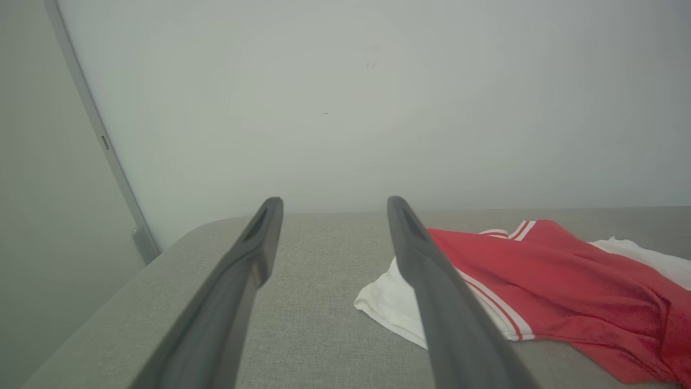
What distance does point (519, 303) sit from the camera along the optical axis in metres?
0.241

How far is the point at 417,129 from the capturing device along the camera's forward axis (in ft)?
1.943

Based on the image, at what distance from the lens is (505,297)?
0.818 feet

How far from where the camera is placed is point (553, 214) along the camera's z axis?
40.9 cm

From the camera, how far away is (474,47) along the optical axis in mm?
513

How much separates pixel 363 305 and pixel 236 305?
234 millimetres

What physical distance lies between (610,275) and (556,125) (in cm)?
46.1

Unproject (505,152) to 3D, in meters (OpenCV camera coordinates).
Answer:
(0.367, -0.074, 0.587)

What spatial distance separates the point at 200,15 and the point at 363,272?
24.32 inches

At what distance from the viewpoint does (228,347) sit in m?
0.061

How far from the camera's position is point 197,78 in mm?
609

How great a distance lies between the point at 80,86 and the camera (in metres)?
0.625

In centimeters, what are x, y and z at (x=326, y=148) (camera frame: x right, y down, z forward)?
(-4.0, -8.9, 63.9)

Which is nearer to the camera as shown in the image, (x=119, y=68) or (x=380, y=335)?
(x=380, y=335)

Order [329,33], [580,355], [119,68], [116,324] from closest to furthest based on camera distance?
[580,355]
[116,324]
[329,33]
[119,68]

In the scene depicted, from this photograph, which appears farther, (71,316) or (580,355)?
(71,316)

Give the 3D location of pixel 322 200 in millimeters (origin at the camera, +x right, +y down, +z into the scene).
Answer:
(-55, 41, 700)

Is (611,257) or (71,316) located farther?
(71,316)

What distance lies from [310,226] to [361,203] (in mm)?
254

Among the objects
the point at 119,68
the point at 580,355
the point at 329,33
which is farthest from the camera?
the point at 119,68

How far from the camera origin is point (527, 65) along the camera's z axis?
511mm

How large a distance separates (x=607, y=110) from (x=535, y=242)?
1.448ft

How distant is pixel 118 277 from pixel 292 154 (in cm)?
61.4
